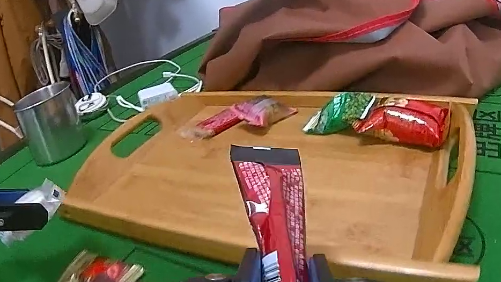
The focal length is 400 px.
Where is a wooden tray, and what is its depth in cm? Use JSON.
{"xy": [384, 208], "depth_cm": 29.2}
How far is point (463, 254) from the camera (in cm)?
25.0
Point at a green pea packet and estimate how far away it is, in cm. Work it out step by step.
Pixel: (348, 106)
Endpoints: (306, 133), (370, 93)
Apparent size = sqrt((370 - 306)^2 + (133 - 93)^2) = 75 px
True size ≈ 7.8 cm
Distance = focal length * true size / apparent size = 400 * 7.8 / 75 = 41.6 cm
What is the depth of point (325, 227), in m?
0.285
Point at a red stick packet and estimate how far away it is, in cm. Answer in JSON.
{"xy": [268, 174], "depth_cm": 16.4}
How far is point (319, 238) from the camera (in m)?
0.275
